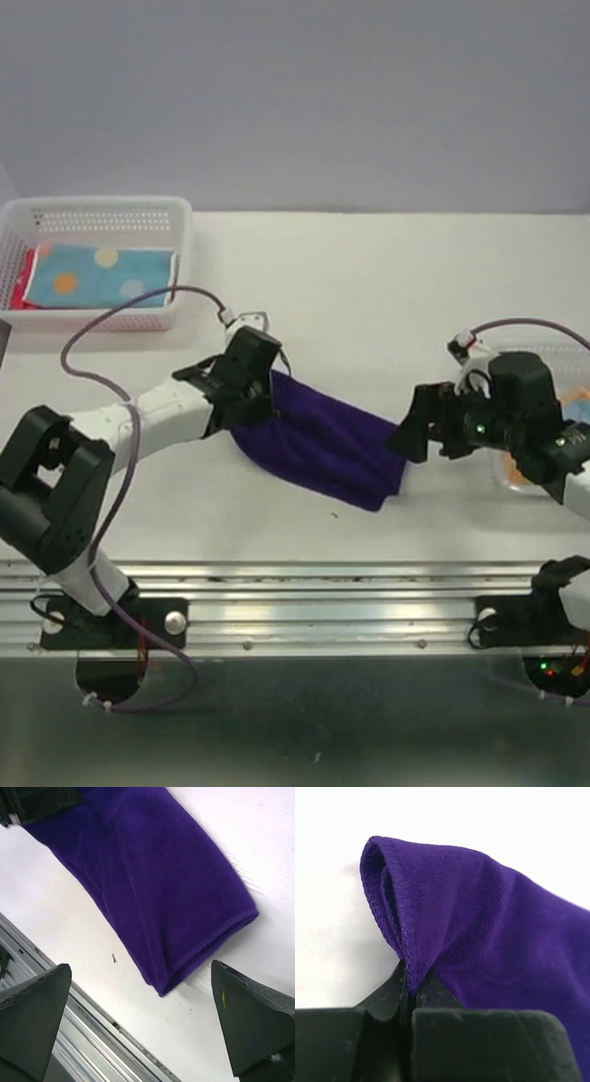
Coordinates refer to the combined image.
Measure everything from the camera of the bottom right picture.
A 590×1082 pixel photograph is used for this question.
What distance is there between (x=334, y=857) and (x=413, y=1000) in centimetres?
12.4

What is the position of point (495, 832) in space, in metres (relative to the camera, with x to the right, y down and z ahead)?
(0.039, -0.075, 0.181)

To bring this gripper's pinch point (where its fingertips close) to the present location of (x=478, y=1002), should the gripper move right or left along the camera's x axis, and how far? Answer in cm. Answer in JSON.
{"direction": "right", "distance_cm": 3.9}

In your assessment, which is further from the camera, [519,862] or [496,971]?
[519,862]

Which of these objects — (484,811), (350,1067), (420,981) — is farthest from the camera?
(484,811)

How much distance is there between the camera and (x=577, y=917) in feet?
0.581

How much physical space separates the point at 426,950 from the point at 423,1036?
0.075 meters

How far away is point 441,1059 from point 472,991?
128mm

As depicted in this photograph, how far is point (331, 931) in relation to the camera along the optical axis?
172 millimetres

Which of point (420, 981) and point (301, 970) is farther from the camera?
point (301, 970)

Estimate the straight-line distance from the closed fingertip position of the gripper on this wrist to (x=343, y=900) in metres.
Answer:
0.073

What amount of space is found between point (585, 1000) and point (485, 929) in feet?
0.317

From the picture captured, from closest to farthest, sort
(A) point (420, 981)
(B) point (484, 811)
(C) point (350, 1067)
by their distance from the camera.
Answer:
(C) point (350, 1067), (A) point (420, 981), (B) point (484, 811)

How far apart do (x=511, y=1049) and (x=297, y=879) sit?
17.7 centimetres

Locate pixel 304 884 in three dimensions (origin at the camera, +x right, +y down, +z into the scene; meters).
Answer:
(-0.097, -0.035, 0.161)

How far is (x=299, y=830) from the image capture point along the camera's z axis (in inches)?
6.06

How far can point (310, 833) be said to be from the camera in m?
0.156

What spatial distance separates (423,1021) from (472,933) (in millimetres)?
109

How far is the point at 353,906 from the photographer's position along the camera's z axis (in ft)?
0.561

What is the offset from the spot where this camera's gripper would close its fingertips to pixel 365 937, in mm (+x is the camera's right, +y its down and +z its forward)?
(-42, -16, 29)

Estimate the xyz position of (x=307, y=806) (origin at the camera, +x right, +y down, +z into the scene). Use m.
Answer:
(-0.089, -0.084, 0.152)

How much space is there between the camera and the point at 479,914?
0.139 metres

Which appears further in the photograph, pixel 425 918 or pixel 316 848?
pixel 316 848

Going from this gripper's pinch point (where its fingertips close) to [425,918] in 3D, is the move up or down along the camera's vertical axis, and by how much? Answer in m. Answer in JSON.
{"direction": "up", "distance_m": 0.025}

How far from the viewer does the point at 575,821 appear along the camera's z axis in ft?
0.628

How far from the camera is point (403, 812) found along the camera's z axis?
0.165 meters

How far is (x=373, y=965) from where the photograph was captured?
18.3 centimetres
